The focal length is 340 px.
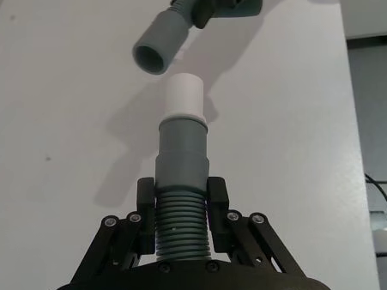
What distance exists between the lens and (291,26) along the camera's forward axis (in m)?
0.40

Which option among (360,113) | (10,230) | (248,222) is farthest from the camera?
(360,113)

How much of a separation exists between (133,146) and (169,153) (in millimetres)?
194

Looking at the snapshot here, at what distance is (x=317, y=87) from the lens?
35.5cm

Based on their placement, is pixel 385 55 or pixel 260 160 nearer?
pixel 260 160

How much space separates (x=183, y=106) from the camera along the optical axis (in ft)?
0.56

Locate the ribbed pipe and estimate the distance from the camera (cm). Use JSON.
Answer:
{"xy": [180, 221], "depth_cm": 14.4}

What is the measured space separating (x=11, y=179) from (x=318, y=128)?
1.046 ft

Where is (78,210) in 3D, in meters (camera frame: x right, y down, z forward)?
(-0.114, 0.065, 0.325)

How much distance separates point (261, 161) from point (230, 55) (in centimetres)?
13.2

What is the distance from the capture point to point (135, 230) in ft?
0.45

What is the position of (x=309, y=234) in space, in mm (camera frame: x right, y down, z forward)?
(97, 76, 290)

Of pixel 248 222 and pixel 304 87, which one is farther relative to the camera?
pixel 304 87

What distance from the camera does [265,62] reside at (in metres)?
0.38

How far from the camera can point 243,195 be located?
30.7cm

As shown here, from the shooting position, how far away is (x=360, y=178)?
310mm

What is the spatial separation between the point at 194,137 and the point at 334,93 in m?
0.24

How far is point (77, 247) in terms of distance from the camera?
30.8cm
